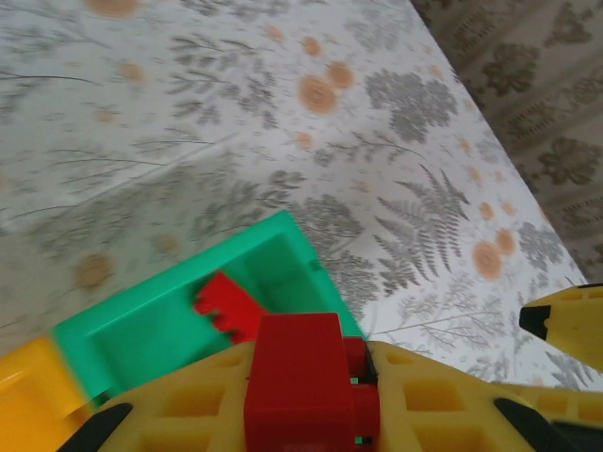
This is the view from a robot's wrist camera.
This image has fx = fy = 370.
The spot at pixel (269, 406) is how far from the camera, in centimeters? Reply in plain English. Seen from the camera, the spot at pixel (269, 406) lies at a depth of 6.4 cm.
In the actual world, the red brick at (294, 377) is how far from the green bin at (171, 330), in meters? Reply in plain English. The actual distance between the red brick at (294, 377) and the green bin at (171, 330) is close to 0.180 m.
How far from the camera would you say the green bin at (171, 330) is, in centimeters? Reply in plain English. Along the camera's viewing axis, the green bin at (171, 330) is 22.7 cm out.
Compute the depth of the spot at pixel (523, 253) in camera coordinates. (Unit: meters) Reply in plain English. The spot at pixel (523, 253) lies at roughly 0.405 m from the camera.
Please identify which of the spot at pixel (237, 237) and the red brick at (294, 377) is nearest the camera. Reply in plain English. Between the spot at pixel (237, 237) and the red brick at (294, 377), the one more in the foreground is the red brick at (294, 377).
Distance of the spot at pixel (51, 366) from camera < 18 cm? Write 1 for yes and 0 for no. 1
